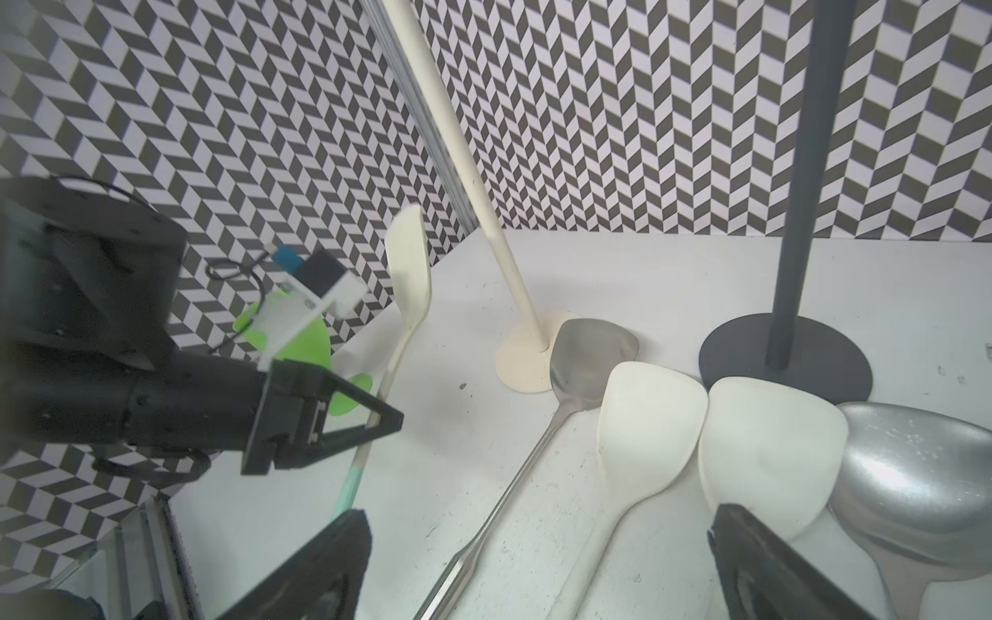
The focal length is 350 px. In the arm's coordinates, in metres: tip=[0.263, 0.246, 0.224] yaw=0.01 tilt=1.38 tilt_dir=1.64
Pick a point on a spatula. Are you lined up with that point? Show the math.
Spatula: at (652, 412)
Spot straight below the gripper: below the picture
Error right in the picture ~ 0.067 m
Error up in the picture ~ 0.158 m
Picture right, in the arm's axes = (cos(yaw), sin(yaw)) = (cos(0.01), sin(0.01)) = (1.000, 0.010)
Picture up, in the arm's axes = (-sin(yaw), cos(yaw)) = (-0.010, 1.000)
Move = error right * picture right + error up * picture up = 0.067 * (1.000, 0.010) + 0.158 * (-0.010, 1.000) = (0.065, 0.159) m
Target = tip + move = (0.263, 0.246) + (0.065, 0.159) = (0.328, 0.405) m
Length of the move = sqrt(0.065**2 + 0.159**2) = 0.172 m
Lined up (within 0.02 m)? 0.172 >= 0.02, so no
